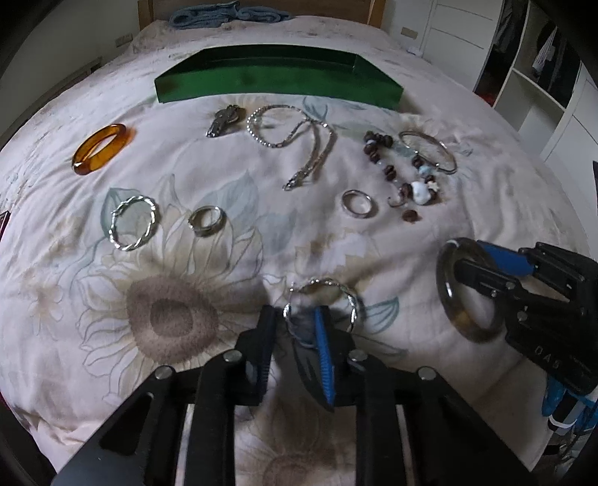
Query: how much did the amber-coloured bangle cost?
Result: I can't tell its price from a photo.
Query: Next, the distance between the spot at pixel (x=337, y=403) and the green tray near (x=276, y=83).
Result: 11.0 in
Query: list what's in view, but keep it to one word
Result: Jewellery
Query: dist the spot at pixel (x=181, y=282) to the spot at pixel (x=353, y=203)?
Result: 4.2 in
Query: Tell me the distance from the camera to the spot at pixel (x=168, y=339).
Result: 3.5 in
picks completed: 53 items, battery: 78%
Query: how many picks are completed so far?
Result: 53 items have been picked so far.
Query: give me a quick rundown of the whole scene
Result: Several bracelets and bangles are spread out on a bed with a floral sheet, with an open green tray behind them. A black gripper with blue pads is at the front, and another one on the right is at a dark bangle. There's a folded blue-grey cloth at the far end of the bed and open shelving on the right.
